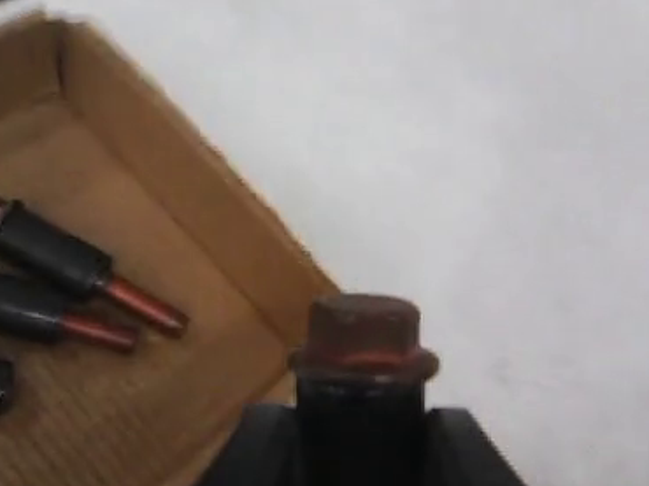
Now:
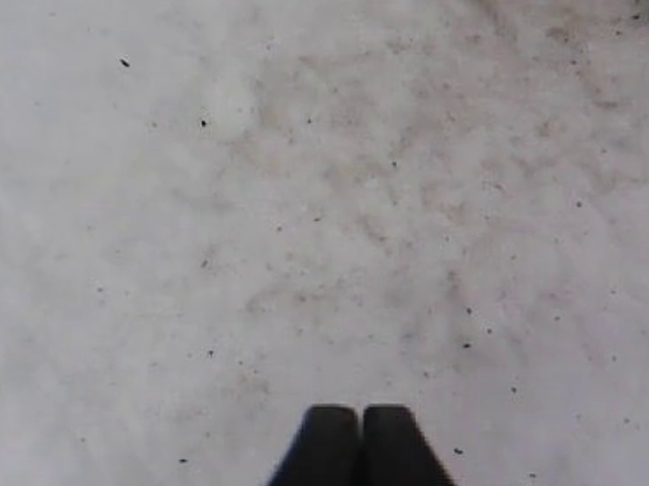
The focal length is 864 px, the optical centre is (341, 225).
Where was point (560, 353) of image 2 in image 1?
out of view
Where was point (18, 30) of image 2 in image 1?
out of view
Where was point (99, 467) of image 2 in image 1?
out of view
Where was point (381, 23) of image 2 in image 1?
out of view
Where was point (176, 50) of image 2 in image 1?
out of view
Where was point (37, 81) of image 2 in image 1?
out of view
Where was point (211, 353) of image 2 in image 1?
out of view
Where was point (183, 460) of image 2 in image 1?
out of view
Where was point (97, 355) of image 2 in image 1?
out of view
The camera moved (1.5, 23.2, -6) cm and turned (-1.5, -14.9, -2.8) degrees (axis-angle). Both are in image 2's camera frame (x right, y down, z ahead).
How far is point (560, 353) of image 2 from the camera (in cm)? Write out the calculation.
Same point in image 1: out of view, so can't triangulate
Depth ≈ 24.5 cm
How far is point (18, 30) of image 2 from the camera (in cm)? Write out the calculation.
Same point in image 1: out of view, so can't triangulate
Depth ≈ 27.9 cm
